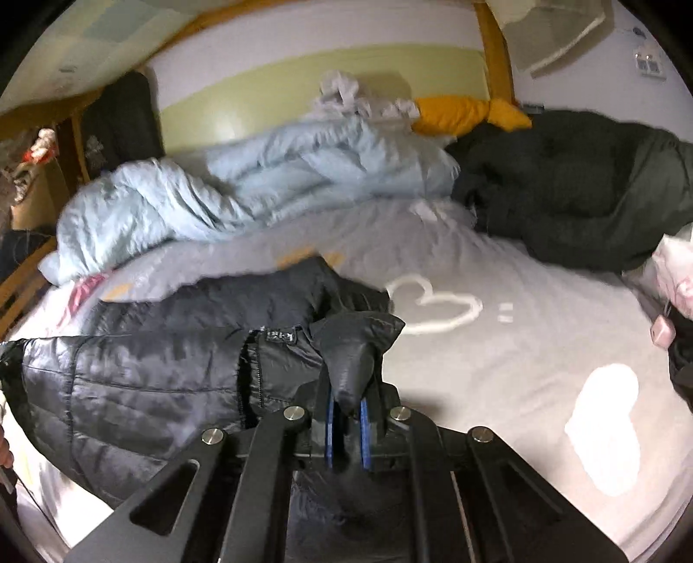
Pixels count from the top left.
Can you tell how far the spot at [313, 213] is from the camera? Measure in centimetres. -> 68.5 centimetres
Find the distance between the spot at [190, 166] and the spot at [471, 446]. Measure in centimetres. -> 93.5 centimetres
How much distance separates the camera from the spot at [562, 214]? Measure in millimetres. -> 273 millimetres
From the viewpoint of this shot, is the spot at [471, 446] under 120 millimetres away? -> Yes
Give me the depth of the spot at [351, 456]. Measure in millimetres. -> 75 millimetres
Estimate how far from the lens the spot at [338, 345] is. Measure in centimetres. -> 10.0 centimetres
